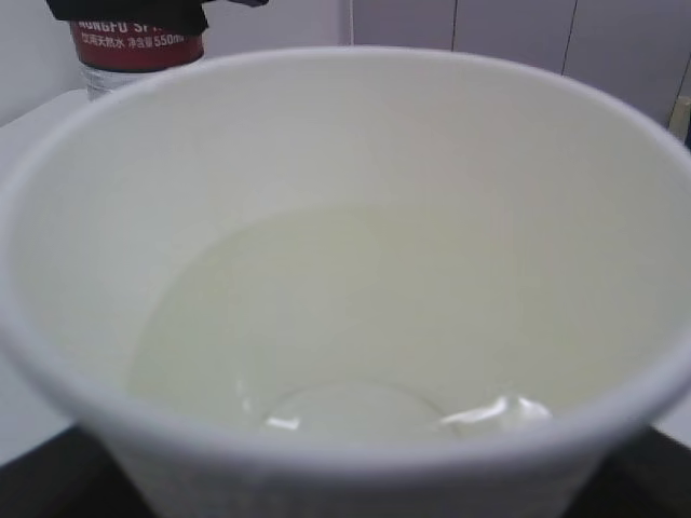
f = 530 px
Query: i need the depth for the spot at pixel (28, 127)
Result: Close to 52.7 cm.
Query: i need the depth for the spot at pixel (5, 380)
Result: Close to 25.7 cm.
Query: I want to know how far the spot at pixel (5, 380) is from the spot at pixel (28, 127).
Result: 35.6 cm
